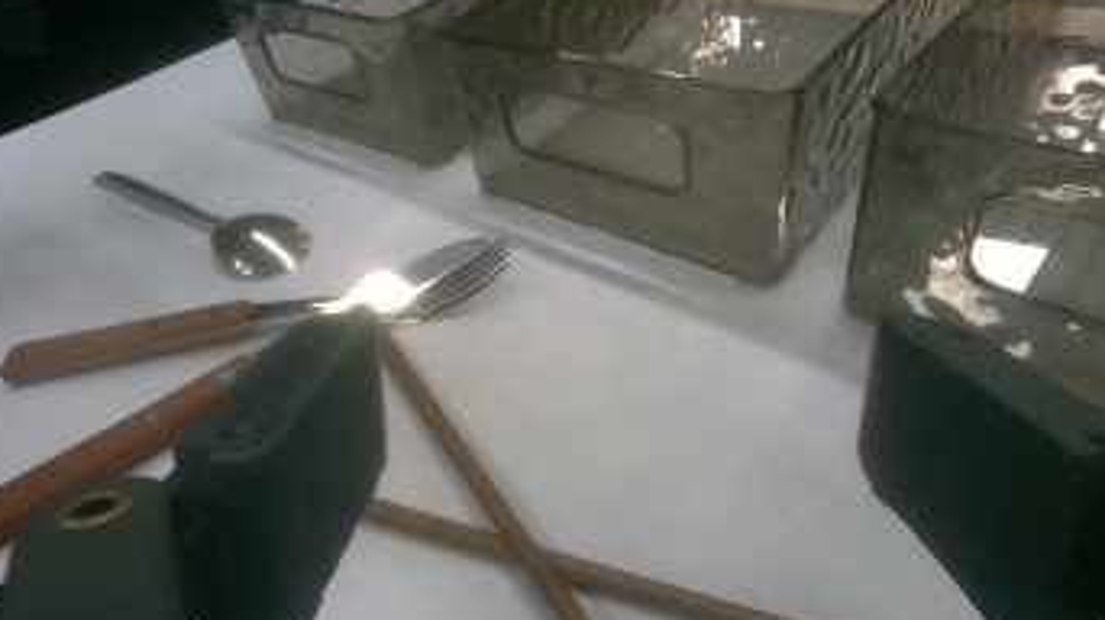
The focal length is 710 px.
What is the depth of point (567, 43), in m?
0.35
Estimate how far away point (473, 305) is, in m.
0.27
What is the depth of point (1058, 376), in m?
0.20
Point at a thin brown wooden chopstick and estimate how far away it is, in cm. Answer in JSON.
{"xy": [557, 592], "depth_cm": 17.8}
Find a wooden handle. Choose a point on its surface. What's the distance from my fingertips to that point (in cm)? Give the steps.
Where the fingertips would meet: pixel (613, 341), depth: about 11.2 cm
Wooden handle: pixel (143, 340), depth: about 26.8 cm
Ahead = object depth - fingertip depth = 26.8 - 11.2 = 15.6 cm
Right of the fingertips: about -16.8 cm
Down from the fingertips: about 0.9 cm
Straight-line distance = sqrt(ahead^2 + right^2 + down^2) = sqrt(15.6^2 + (-16.8)^2 + 0.9^2) = 22.9 cm
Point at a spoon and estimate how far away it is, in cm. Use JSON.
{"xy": [260, 243], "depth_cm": 32.1}
